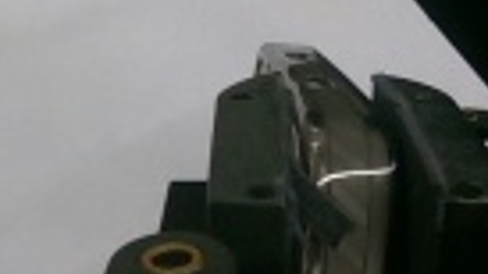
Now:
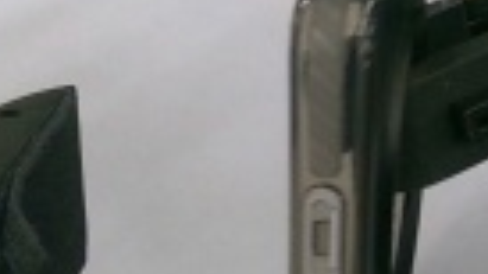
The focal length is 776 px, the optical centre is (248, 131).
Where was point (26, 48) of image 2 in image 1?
out of view
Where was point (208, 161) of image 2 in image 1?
[169, 146]
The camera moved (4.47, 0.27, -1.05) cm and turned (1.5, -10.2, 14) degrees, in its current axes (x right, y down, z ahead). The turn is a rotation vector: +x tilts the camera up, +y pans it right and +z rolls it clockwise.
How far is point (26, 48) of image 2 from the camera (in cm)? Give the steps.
Match in image 1: out of view, so can't triangulate
Estimated depth ≈ 34.3 cm
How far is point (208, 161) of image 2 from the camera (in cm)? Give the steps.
Match in image 1: (169, 146)
Lens distortion: small
With the camera's turn undone = (169, 146) rotated by (-1.5, 10.2, -14) degrees = (315, 168)
Parallax in x = 315 - 208 = 107 px
Pixels from centre = 315 - 248 = 67 px
Depth = (focal length · move right - pixels from centre · move ahead) / parallax = (776 · 4.47 - 67 · (-1.05)) / 107 = (3468.72 - (-70.35)) / 107 = 3539.07 / 107 = 33.1 cm
